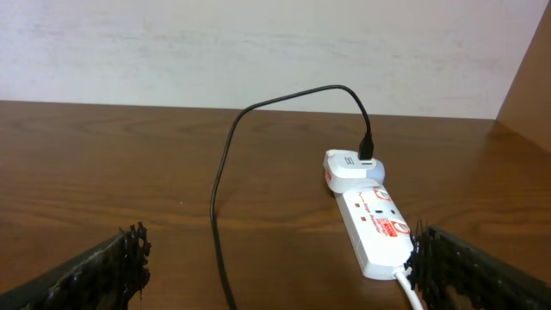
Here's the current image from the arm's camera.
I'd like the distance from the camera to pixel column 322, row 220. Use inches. approximately 13.1 inches
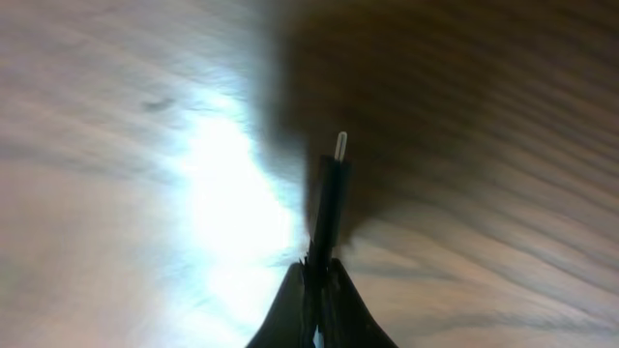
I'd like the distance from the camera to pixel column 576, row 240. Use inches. approximately 4.1 inches
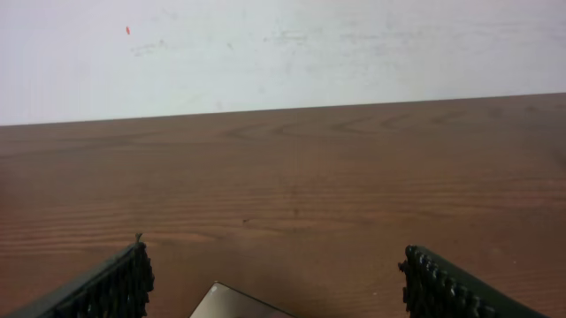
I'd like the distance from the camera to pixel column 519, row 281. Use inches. approximately 10.5 inches
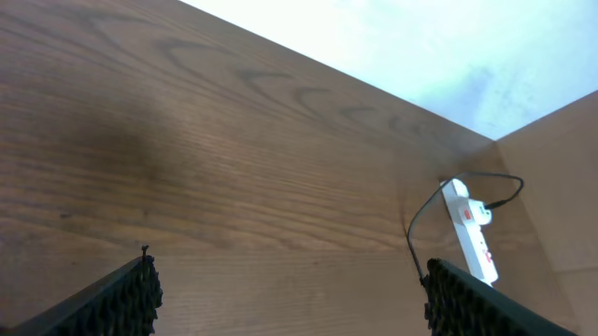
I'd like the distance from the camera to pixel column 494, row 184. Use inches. approximately 33.3 inches
